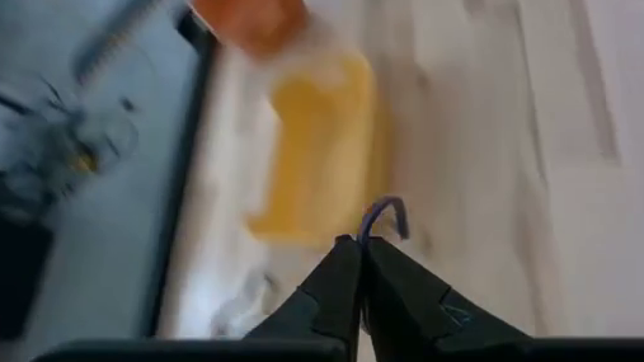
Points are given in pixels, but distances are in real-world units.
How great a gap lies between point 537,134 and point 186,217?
35.6 cm

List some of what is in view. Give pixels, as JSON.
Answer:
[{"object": "thin bluish band", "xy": [366, 222]}]

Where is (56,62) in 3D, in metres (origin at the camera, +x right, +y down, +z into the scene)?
(-2.196, -0.977, 3.387)

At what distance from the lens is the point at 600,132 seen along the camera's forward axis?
26.4 cm

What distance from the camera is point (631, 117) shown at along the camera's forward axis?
258 mm

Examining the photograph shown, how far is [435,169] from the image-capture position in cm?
31.8

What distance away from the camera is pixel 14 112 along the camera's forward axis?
3123 mm

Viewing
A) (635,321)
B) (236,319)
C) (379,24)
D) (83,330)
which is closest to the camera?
(635,321)

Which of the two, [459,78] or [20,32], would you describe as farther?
[20,32]

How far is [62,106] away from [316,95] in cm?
327.5

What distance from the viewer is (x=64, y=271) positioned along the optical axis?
2.197 metres

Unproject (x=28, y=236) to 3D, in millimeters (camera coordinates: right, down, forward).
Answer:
(-1615, 308, 2253)

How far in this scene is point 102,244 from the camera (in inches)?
82.55

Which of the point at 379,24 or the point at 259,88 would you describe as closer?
the point at 379,24

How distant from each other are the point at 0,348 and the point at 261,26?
271.3 cm

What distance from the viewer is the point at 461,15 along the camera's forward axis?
1.170ft

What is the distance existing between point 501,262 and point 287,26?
0.330 m

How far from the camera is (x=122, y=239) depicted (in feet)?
6.619
